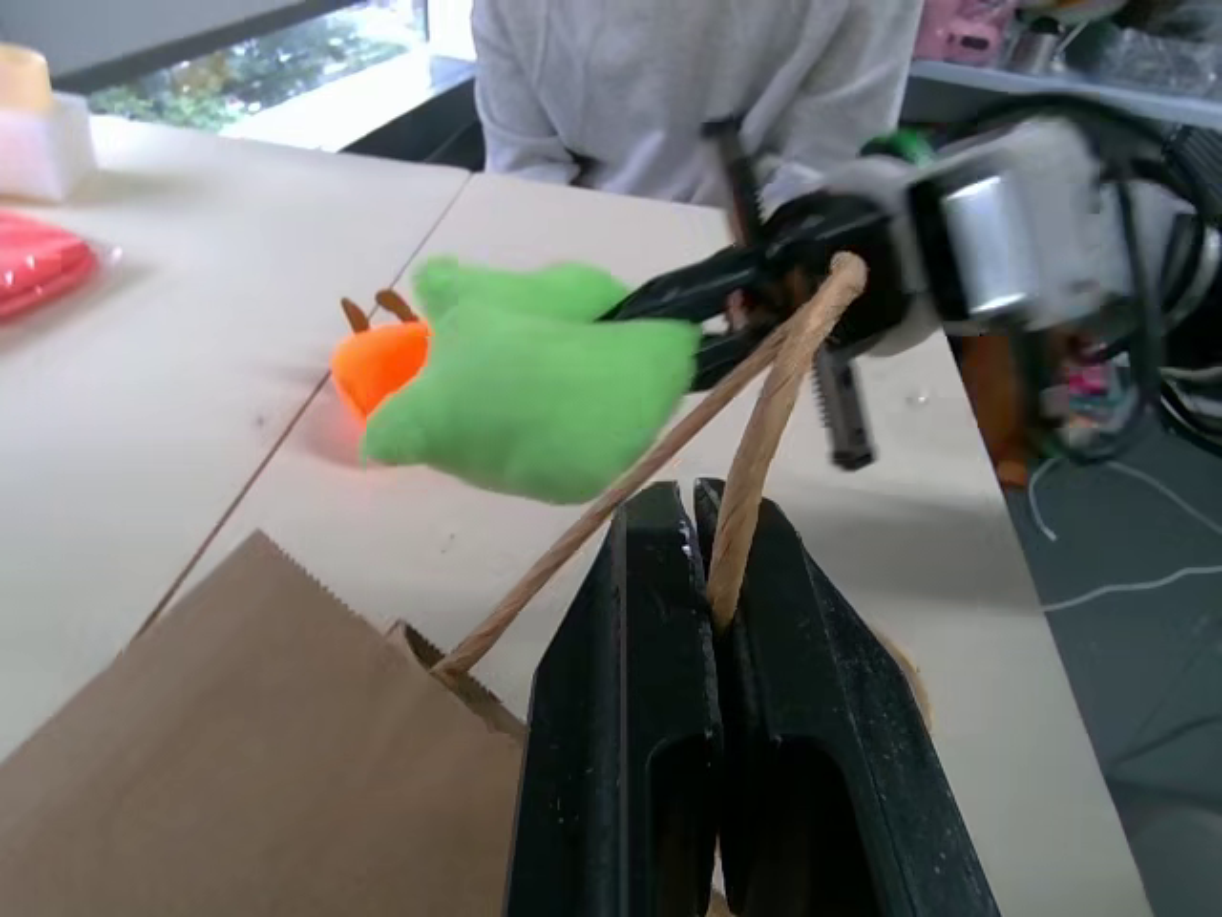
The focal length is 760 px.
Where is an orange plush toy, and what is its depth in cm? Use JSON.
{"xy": [379, 358], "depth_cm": 36.8}
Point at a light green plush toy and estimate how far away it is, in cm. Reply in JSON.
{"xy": [537, 402], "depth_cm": 18.1}
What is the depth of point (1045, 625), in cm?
35.0
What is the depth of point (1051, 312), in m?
0.198
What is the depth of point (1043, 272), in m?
0.194
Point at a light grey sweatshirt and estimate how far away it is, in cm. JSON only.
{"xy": [596, 90], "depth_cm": 80.1}
